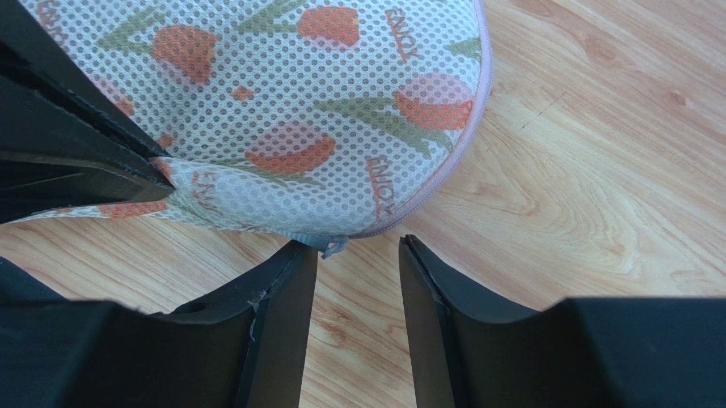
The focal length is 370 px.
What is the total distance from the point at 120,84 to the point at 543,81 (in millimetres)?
197

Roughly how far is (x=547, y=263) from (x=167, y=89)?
18.8 centimetres

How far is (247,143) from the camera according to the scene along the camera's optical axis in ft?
0.405

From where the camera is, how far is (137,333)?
0.123ft

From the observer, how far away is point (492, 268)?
18.7 centimetres

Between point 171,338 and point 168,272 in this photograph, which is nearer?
point 171,338

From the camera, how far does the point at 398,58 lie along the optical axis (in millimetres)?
124

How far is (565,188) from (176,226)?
0.203 metres

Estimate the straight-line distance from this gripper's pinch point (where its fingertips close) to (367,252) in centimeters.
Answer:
3.8

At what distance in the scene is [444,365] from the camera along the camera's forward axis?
6.6 cm

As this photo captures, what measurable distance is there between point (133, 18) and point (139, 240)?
10.8cm

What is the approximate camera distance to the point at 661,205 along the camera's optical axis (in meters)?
0.191

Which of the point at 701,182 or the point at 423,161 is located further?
the point at 701,182

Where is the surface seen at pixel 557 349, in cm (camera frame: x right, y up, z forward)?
(1.9, -1.4, 3.5)

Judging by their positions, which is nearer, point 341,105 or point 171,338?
point 171,338

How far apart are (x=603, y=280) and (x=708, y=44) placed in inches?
5.69

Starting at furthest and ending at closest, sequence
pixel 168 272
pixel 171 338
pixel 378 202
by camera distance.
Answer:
pixel 168 272, pixel 378 202, pixel 171 338

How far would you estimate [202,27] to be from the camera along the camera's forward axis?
12.5cm

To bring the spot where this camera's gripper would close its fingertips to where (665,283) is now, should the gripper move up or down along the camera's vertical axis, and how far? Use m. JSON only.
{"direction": "down", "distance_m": 0.024}

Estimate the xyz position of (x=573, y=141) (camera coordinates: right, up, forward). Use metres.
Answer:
(0.115, 0.033, 0.194)

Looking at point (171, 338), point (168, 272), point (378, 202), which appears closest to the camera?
point (171, 338)

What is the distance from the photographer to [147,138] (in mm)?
103

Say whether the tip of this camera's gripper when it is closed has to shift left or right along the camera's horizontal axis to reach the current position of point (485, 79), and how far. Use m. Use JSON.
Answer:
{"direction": "right", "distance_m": 0.046}

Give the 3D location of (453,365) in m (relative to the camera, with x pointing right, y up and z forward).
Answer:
(0.016, -0.027, 0.061)

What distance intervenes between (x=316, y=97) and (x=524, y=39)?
0.140 meters

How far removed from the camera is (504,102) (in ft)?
0.641

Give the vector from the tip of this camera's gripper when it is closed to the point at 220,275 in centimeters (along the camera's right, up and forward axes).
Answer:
(-6.9, -1.9, 3.5)
